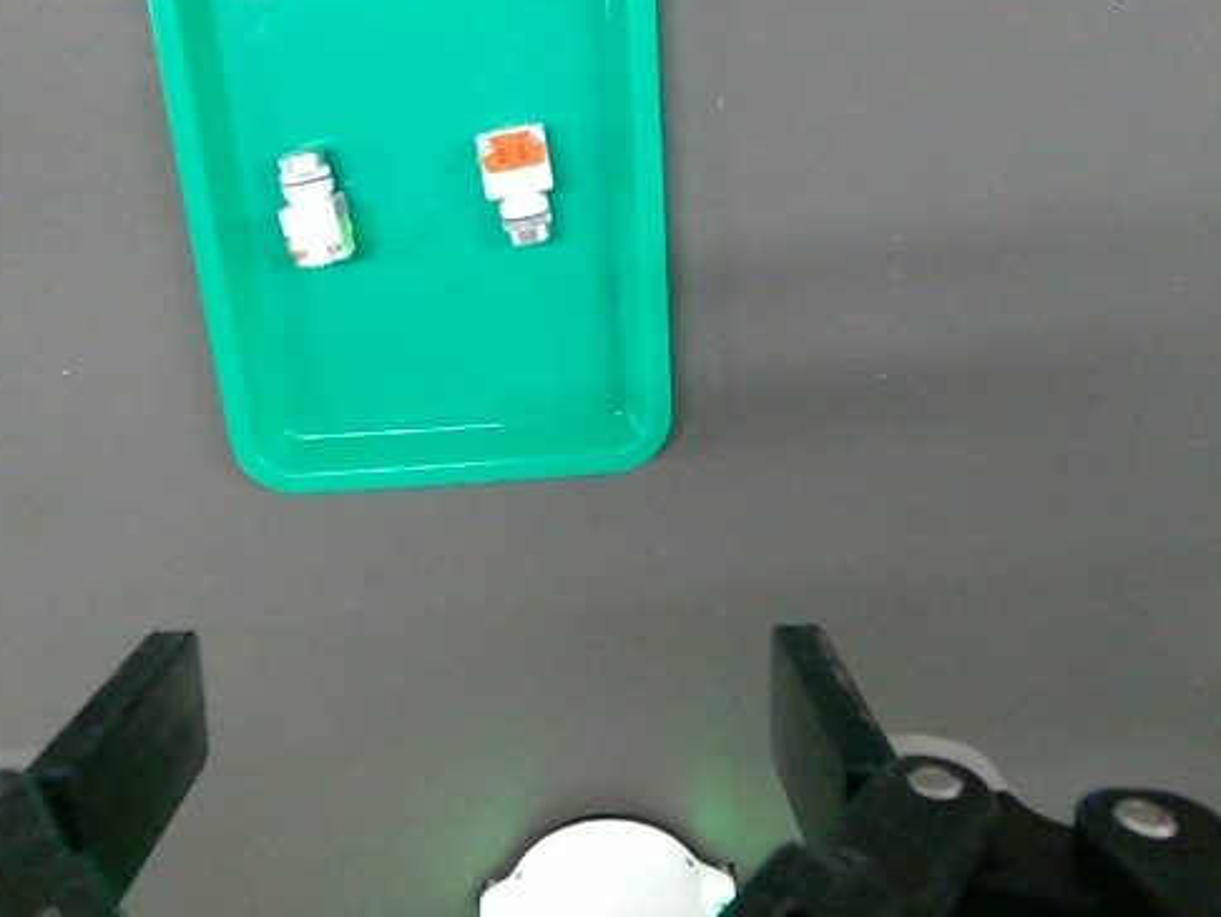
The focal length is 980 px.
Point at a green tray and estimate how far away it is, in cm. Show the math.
Location: (375, 31)
Endpoints: (186, 206), (662, 169)
Size in the image = sqrt((662 - 186)^2 + (206 - 169)^2) = 477 px
Actual size: about 26.3 cm
Depth = focal length * actual size / size in the image = 980 * 26.3 / 477 = 54.0 cm
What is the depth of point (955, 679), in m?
0.668
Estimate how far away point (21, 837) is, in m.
0.098
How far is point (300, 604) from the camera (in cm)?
64.6
